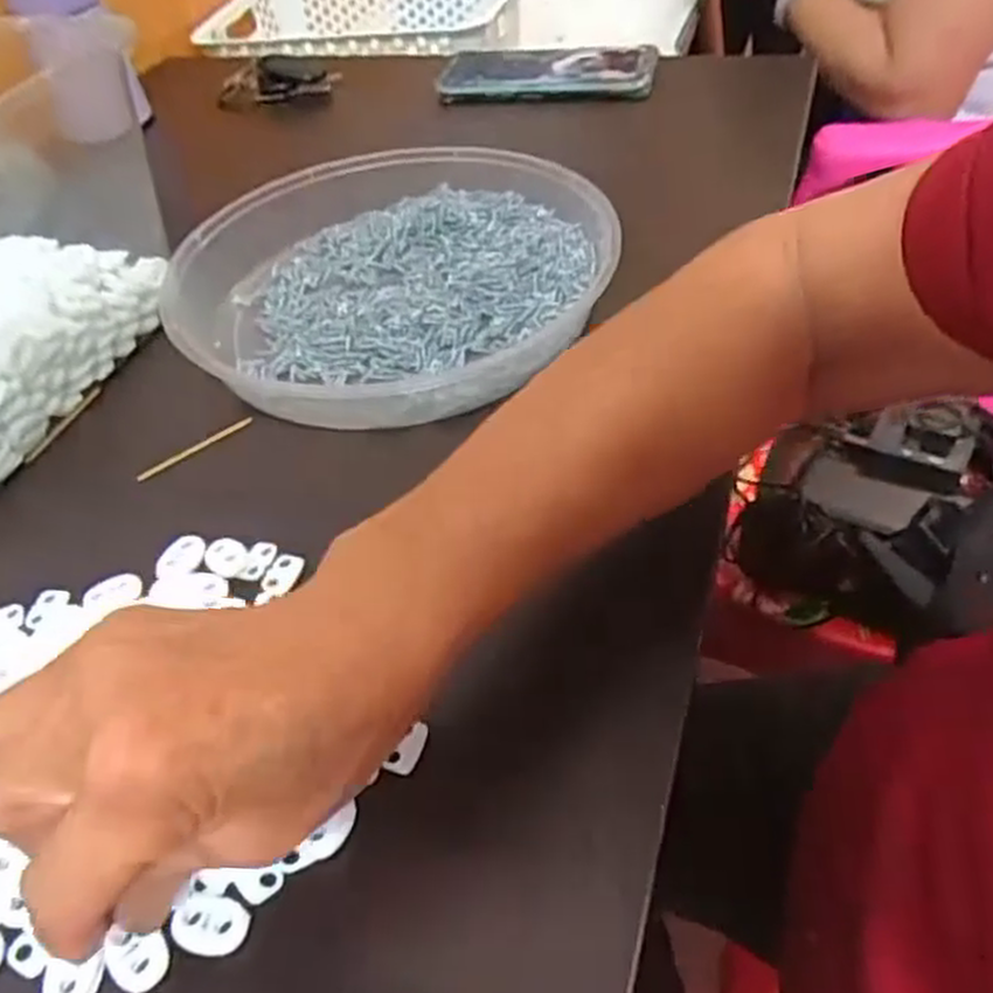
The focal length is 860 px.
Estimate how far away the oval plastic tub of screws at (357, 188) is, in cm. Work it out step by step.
Endpoints: (161, 324), (621, 254)
Physical size ≈ 25.1 cm
Apparent size = √((621 - 161)² + (324 - 254)²) = 465 px
Distance from the camera = focal length × physical size / apparent size = 860 × 25.1 / 465 = 46.4 cm
